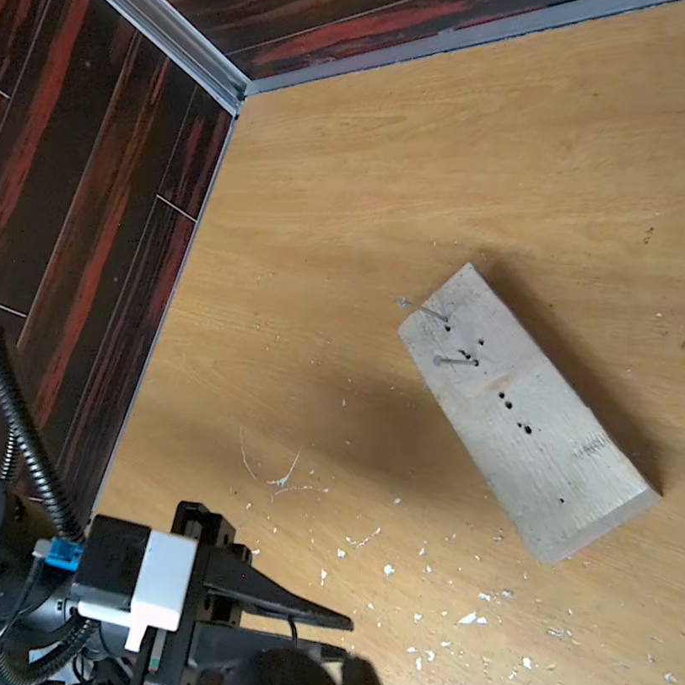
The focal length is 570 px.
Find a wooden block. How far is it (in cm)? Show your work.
Location: (560, 474)
Edge pixels: (422, 309), (604, 534)
Apparent size = √((604 − 422)² + (534 − 309)²) = 289 px
Physical size ≈ 19.9 cm
Distance = focal length × physical size ÷ apparent size = 570 × 19.9 ÷ 289 = 39.2 cm
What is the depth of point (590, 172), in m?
0.444
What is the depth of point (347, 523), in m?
0.510
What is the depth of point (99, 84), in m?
0.765
